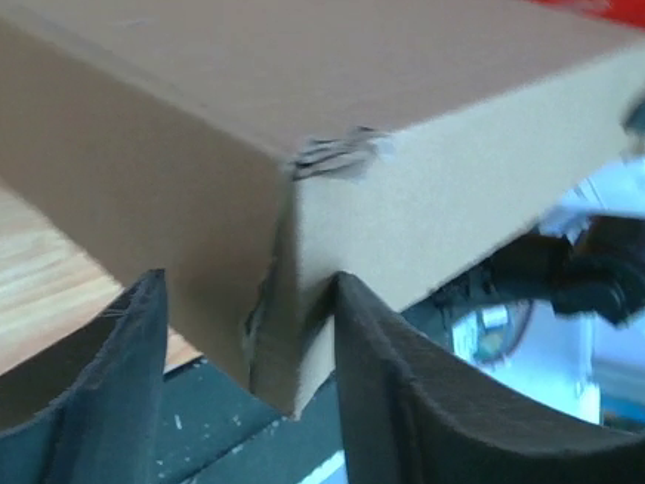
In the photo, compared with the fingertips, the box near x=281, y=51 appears higher.
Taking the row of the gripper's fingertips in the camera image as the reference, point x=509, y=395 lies below it.
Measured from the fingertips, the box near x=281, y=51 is 7.4 cm away.
